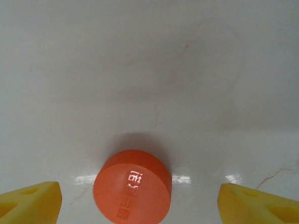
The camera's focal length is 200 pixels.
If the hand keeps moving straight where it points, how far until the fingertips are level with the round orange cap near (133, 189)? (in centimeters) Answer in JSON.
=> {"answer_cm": 2.2}
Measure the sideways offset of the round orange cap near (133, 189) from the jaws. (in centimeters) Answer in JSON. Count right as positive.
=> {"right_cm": -0.4}
